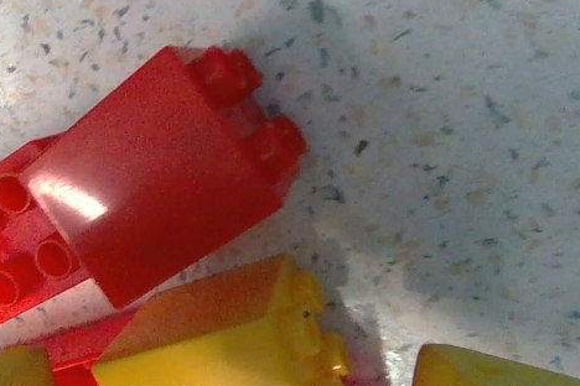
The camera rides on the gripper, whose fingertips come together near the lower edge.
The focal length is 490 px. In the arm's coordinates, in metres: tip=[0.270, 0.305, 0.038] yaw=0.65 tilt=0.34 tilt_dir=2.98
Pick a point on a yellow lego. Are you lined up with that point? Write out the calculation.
Yellow lego: at (218, 380)
Going straight down, the gripper lands at: (232, 370)
Gap right in the image: about -0.002 m
Gap up in the image: about 0.001 m
Image right, in the arm's axes = (cos(yaw), sin(yaw)) = (cos(0.65), sin(0.65)) = (0.796, 0.605)
Image up, in the arm's axes = (-sin(yaw), cos(yaw)) = (-0.605, 0.796)
Move = gap right * image right + gap up * image up = -0.002 * (0.796, 0.605) + 0.001 * (-0.605, 0.796) = (-0.002, 0.000) m
Target = tip + move = (0.270, 0.305) + (-0.002, 0.000) = (0.268, 0.305) m
Distance to move = sqrt((-0.002)^2 + 0.000^2) = 0.002 m
Lined up (within 0.02 m)? 0.002 < 0.02, so yes
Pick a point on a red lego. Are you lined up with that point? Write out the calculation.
Red lego: at (177, 163)
Going straight down, the gripper lands at: (232, 370)
Gap right in the image: about -0.008 m
Gap up in the image: about 0.041 m
Image right, in the arm's axes = (cos(yaw), sin(yaw)) = (cos(0.65), sin(0.65)) = (0.796, 0.605)
Image up, in the arm's axes = (-sin(yaw), cos(yaw)) = (-0.605, 0.796)
Move = gap right * image right + gap up * image up = -0.008 * (0.796, 0.605) + 0.041 * (-0.605, 0.796) = (-0.031, 0.028) m
Target = tip + move = (0.270, 0.305) + (-0.031, 0.028) = (0.239, 0.333) m
Distance to move = sqrt((-0.031)^2 + 0.028^2) = 0.042 m
Lined up (within 0.02 m)? 0.042 >= 0.02, so no
